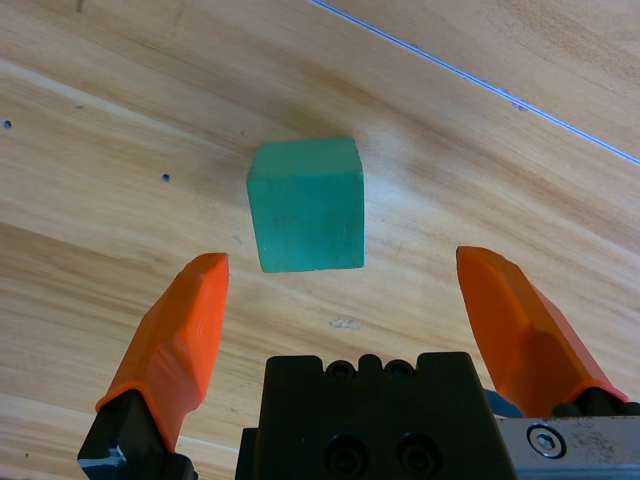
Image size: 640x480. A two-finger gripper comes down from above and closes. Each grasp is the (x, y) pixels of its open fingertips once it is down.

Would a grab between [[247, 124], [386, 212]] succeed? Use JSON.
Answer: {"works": true}

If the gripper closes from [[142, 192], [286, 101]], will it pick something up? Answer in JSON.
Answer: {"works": false, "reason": "slips"}

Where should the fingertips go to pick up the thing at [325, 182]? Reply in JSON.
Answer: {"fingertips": [[237, 197], [385, 186]]}

